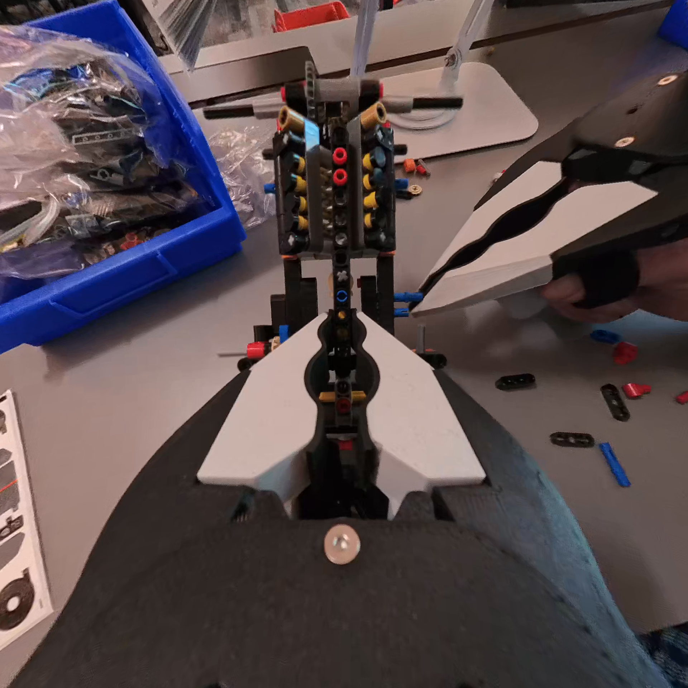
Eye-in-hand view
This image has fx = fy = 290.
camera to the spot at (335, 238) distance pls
12.3 centimeters

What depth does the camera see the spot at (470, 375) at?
20.5 centimeters

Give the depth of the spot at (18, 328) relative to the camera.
20.1 centimeters

